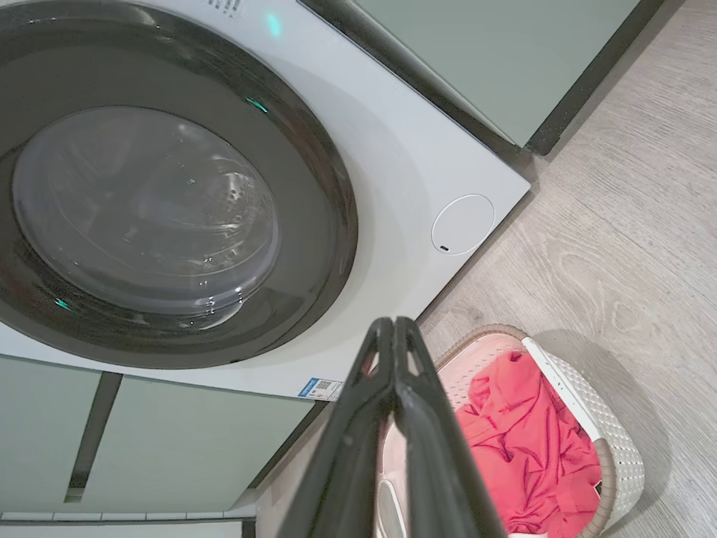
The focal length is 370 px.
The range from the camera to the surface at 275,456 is 38.1 in.
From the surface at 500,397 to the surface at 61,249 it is 23.2 in.
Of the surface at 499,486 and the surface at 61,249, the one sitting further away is the surface at 61,249.
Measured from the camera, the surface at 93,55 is 13.9 in away.
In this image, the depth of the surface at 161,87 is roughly 15.0 in.
